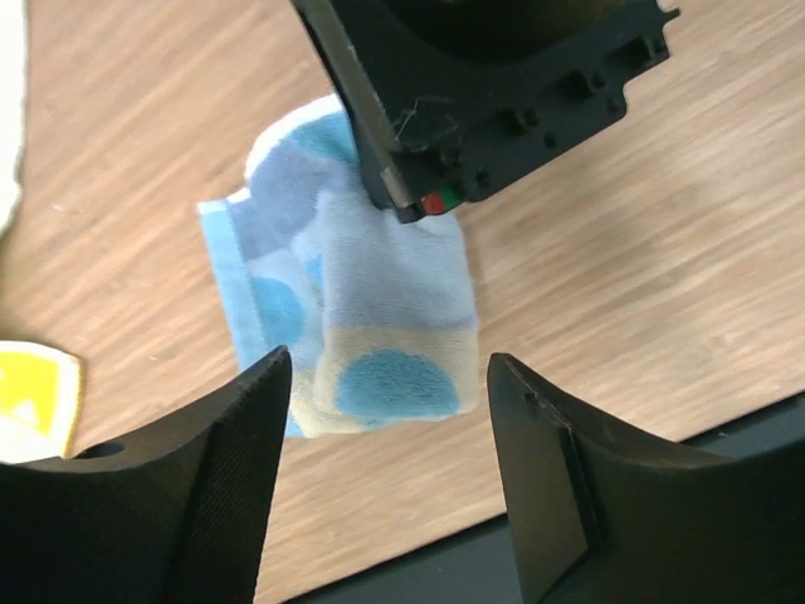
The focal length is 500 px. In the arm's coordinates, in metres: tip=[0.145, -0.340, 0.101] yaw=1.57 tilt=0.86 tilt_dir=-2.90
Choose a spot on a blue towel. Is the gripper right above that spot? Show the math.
Blue towel: at (365, 295)
Going straight down, the gripper lands at: (420, 347)
Error right in the image ≈ -0.019 m
Error up in the image ≈ 0.020 m
Image right, in the arm's axes = (cos(yaw), sin(yaw)) = (cos(1.57), sin(1.57)) = (0.001, 1.000)
Image up, in the arm's axes = (-sin(yaw), cos(yaw)) = (-1.000, 0.001)
Move = error right × image right + error up × image up = -0.019 × (0.001, 1.000) + 0.020 × (-1.000, 0.001) = (-0.020, -0.019) m
Goal = tip + move = (0.145, -0.340) + (-0.020, -0.019) = (0.125, -0.359) m
Length of the move = √((-0.020)² + (-0.019)²) = 0.028 m
Lined up (within 0.02 m)? 0.028 ≥ 0.02, so no
